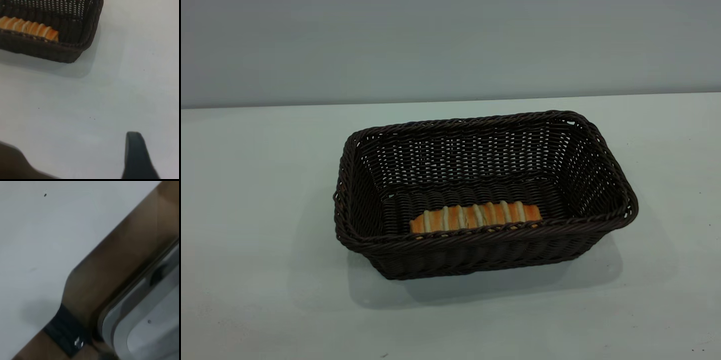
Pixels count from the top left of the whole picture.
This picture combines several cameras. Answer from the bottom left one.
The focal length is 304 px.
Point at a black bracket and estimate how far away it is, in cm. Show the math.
Pixel: (65, 330)
Edge pixels: (56, 343), (78, 321)
Span in the image = sqrt((78 - 56)**2 + (343 - 321)**2) = 31 px
Actual span ~ 11.9 cm
Depth = focal length * actual span / span in the image = 304 * 11.9 / 31 = 116.7 cm
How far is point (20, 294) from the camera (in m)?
0.381
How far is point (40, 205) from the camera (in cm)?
37.7
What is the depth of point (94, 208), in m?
0.380
